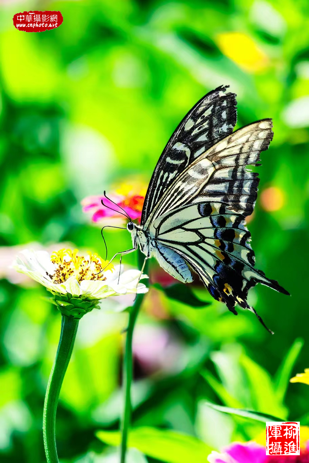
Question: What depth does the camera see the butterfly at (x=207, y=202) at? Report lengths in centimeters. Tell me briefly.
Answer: I'd say 26.3 cm.

